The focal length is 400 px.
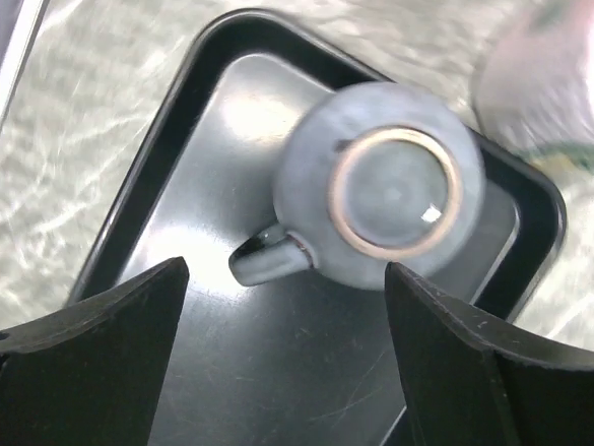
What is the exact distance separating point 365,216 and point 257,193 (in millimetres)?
100

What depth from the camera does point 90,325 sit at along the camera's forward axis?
86mm

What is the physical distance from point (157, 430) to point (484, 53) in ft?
1.052

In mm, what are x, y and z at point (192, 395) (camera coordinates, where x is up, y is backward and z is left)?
(-116, -265, 70)

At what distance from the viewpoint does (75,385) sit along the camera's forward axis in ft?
0.260

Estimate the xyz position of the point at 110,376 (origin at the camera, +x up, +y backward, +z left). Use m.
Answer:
(-0.036, -0.093, 0.044)

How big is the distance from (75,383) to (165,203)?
173 millimetres

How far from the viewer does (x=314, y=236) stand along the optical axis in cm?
16.7

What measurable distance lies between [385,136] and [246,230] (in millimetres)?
121

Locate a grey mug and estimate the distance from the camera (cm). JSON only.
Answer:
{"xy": [383, 194], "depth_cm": 15.7}

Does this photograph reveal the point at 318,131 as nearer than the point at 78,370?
No

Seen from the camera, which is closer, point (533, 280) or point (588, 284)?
point (533, 280)

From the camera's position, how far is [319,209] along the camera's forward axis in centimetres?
16.2

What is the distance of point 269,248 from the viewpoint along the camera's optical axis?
0.586 feet

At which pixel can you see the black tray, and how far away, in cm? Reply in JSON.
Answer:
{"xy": [231, 108], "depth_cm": 23.4}

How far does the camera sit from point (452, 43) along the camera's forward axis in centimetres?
23.4

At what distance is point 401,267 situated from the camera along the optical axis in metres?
0.135

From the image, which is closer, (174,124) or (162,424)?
(174,124)

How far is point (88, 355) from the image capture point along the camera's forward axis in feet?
0.274
